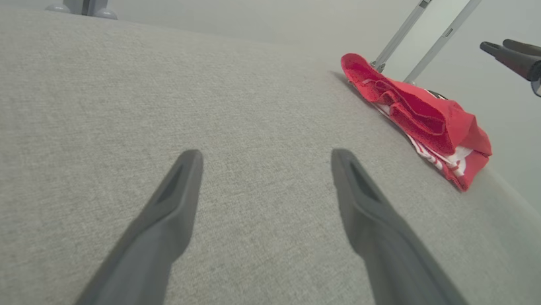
From the camera's viewpoint, the farther of point x=329, y=26 and point x=540, y=222 is point x=329, y=26.
The camera depth at the garment @ x=424, y=118 is 0.366 meters.
Looking through the camera, point x=351, y=287 is about 0.184 meters away.
In this photo, of point x=473, y=152 and point x=331, y=103, the one closer to the camera is point x=331, y=103.
In this image, the depth of point x=178, y=214 is roughly 0.084 meters.
From the lens, point x=247, y=300 is about 0.150 meters away.
